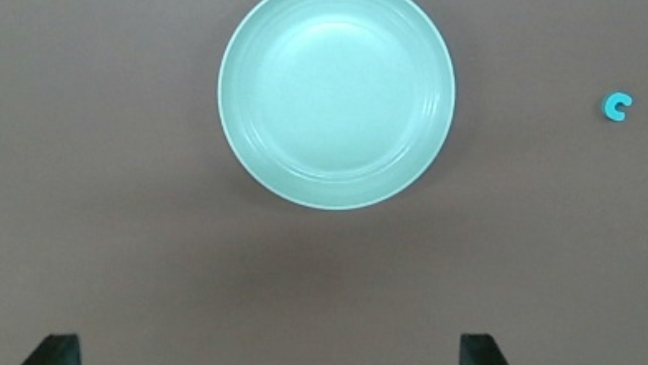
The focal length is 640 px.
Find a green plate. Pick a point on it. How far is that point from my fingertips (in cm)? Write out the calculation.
Where the fingertips would meet: at (272, 348), depth ≈ 16.4 cm
Green plate: at (336, 90), depth ≈ 55.4 cm
Ahead = object depth - fingertip depth = 55.4 - 16.4 = 39.0 cm
Right of the fingertips ≈ 3.1 cm
Down from the fingertips ≈ -7.6 cm
Straight-line distance = sqrt(ahead^2 + right^2 + down^2) = sqrt(39.0^2 + 3.1^2 + (-7.6)^2) = 39.9 cm
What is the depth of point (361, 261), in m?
0.579
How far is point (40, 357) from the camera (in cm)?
13.6
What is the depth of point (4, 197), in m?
0.566
